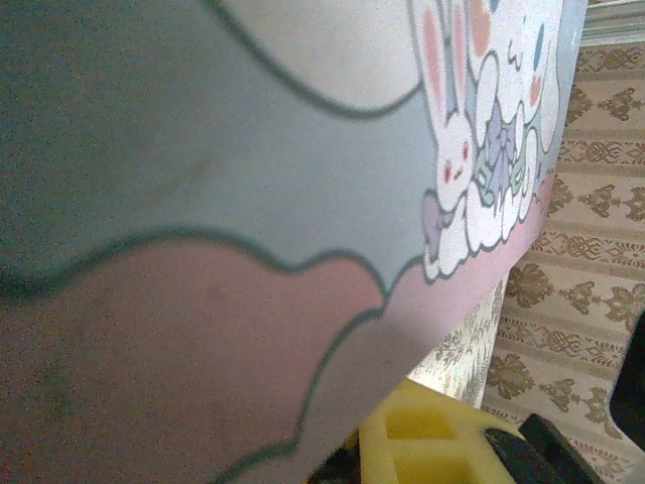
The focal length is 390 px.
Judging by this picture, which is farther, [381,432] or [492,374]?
[492,374]

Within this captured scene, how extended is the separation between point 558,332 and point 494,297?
0.15m

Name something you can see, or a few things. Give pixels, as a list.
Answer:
- tin (253,202)

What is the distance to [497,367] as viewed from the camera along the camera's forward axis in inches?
23.66

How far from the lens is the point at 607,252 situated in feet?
1.79

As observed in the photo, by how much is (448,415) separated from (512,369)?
1.986ft

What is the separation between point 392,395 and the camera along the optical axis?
0.239 ft

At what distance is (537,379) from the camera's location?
569 mm

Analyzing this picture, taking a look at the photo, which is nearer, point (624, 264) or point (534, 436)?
point (534, 436)

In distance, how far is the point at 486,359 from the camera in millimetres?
527

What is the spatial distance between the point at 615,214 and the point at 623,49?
0.802 feet

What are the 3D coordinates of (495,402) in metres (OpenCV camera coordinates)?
(0.258, 0.244, 0.594)

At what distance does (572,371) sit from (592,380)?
24mm

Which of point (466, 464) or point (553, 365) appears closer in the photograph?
point (466, 464)

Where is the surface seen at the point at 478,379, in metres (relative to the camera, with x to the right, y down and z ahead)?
(0.197, 0.177, 0.506)

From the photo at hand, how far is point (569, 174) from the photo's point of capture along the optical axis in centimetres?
58.4

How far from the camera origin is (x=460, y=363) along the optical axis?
400mm

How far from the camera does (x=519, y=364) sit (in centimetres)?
58.5
